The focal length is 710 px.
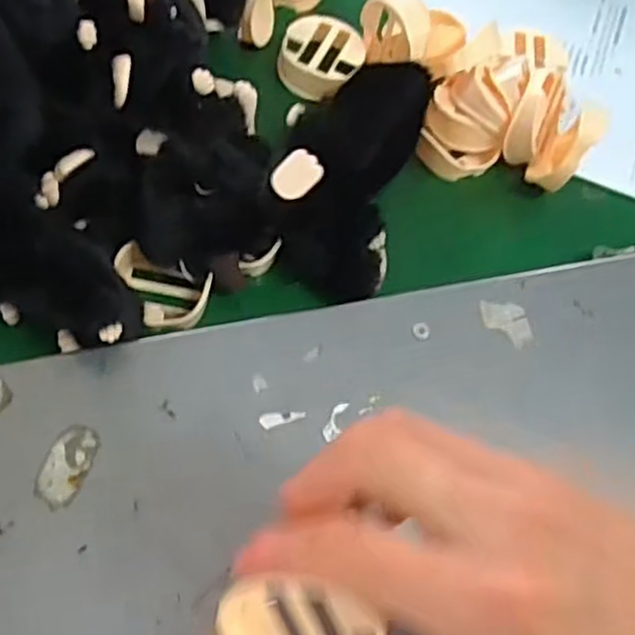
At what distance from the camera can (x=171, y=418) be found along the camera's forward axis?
1.154 ft

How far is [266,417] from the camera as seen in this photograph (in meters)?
0.362

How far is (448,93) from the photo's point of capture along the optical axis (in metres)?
0.498

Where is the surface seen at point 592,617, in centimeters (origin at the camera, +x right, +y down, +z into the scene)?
(7.2, 7.9, 18.8)

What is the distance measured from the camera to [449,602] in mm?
188

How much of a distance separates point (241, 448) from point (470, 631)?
18.4cm

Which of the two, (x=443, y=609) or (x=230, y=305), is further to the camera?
(x=230, y=305)

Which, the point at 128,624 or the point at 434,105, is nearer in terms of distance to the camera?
the point at 128,624

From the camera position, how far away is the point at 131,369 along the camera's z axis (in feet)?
1.184

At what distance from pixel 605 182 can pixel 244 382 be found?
30.1 centimetres

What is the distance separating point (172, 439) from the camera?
1.138 feet

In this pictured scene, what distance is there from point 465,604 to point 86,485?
0.206 m

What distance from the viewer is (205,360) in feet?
1.214

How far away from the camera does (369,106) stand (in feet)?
1.399

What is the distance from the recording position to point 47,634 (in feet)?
0.949

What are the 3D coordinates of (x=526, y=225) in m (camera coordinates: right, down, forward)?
(0.133, -0.056, 0.496)

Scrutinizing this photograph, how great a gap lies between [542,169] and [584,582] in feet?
1.191

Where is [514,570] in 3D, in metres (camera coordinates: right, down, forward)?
(0.052, 0.068, 0.189)

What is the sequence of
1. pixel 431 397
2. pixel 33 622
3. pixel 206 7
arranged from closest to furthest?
pixel 33 622 → pixel 431 397 → pixel 206 7

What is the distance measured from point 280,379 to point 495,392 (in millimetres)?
117

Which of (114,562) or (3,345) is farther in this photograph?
(3,345)

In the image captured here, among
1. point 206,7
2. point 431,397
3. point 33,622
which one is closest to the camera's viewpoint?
point 33,622

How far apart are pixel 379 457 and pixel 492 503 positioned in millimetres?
33
